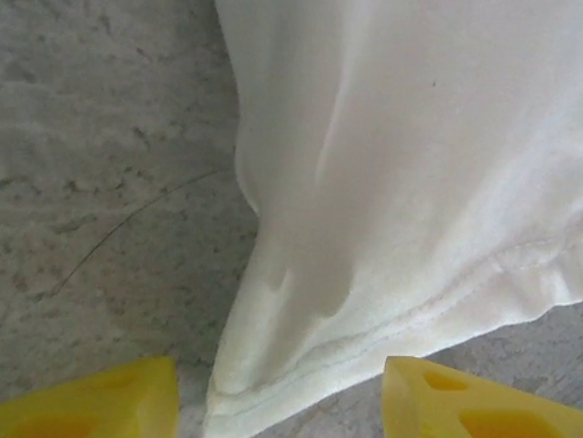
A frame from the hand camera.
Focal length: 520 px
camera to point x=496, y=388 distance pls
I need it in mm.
around 79 mm
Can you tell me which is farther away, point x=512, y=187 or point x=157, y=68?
point x=512, y=187
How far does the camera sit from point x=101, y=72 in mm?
around 80 mm
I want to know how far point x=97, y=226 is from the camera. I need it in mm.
around 87 mm
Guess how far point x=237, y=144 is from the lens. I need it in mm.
around 94 mm
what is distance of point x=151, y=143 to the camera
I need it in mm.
around 87 mm
